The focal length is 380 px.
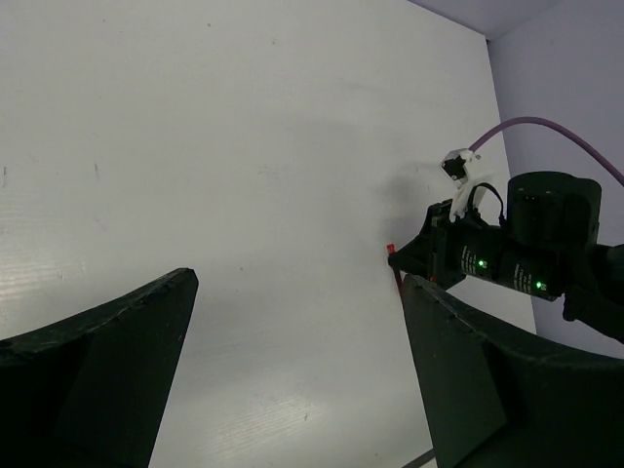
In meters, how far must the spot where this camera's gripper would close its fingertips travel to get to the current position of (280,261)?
0.279

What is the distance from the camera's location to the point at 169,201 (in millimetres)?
365

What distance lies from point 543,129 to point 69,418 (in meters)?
0.875

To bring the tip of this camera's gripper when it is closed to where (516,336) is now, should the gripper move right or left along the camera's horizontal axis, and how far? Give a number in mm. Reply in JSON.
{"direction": "right", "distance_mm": 52}

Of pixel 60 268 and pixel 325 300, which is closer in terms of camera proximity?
pixel 60 268

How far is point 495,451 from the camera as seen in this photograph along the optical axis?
76 millimetres

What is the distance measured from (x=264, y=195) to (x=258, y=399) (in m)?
0.216

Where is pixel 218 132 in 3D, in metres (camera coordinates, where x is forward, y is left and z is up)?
(0.406, 0.099, 0.112)

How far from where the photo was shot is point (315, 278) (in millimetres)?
451

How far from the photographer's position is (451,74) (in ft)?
2.251

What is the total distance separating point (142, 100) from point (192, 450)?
330mm

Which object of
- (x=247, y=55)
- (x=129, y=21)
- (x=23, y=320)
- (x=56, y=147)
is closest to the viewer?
(x=23, y=320)

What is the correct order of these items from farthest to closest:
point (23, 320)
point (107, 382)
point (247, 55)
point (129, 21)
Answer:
point (247, 55) > point (129, 21) > point (23, 320) > point (107, 382)

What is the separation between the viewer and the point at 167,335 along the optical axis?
0.407ft

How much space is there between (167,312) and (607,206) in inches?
31.32

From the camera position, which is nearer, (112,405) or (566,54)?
(112,405)

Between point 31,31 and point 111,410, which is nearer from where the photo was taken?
point 111,410

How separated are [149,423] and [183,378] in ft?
0.853

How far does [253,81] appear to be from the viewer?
0.440 metres

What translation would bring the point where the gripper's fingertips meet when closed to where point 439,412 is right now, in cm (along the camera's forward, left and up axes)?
(-4.3, -4.2, -3.2)

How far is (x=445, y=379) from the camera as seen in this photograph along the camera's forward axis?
102mm

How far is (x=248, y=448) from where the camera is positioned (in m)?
0.377

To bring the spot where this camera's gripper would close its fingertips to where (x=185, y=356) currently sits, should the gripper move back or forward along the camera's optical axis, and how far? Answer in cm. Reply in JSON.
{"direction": "forward", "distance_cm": 20.6}

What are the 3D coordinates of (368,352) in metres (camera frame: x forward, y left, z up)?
(0.482, -0.071, -0.145)

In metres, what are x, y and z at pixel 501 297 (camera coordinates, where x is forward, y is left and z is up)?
(0.680, -0.338, -0.108)

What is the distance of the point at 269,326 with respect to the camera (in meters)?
0.409

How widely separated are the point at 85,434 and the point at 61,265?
0.905 feet
